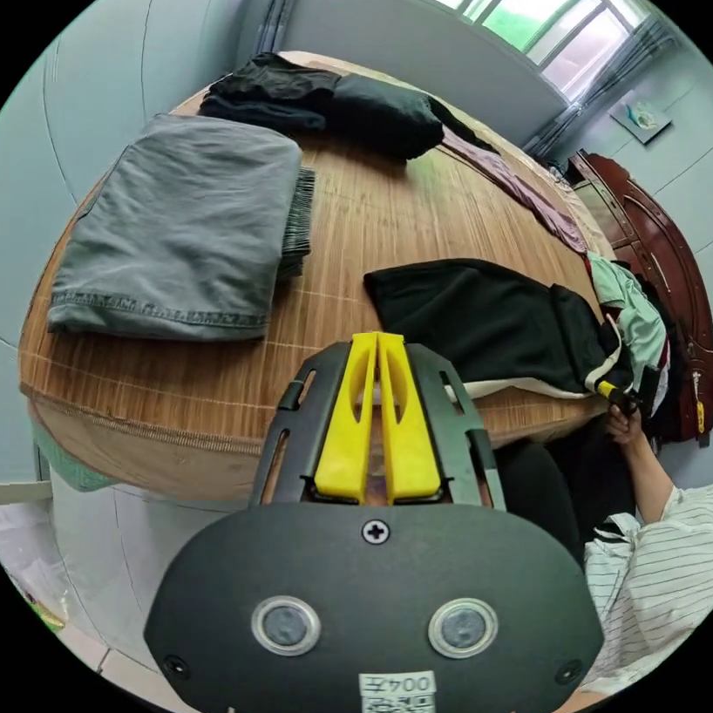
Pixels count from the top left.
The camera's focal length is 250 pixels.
closer: the spot at (326, 326) or the spot at (173, 428)	spot at (173, 428)
the spot at (223, 508) distance from viewpoint (cm)	66.0
the spot at (273, 231) distance from viewpoint (cm)	24.2
Distance (the spot at (173, 428), the spot at (223, 508)) (cm)	66.6
camera depth of the spot at (422, 220) (cm)	43.5
camera range to the spot at (412, 187) (cm)	46.4
real distance the spot at (322, 196) to the spot at (273, 231) (cm)	19.1
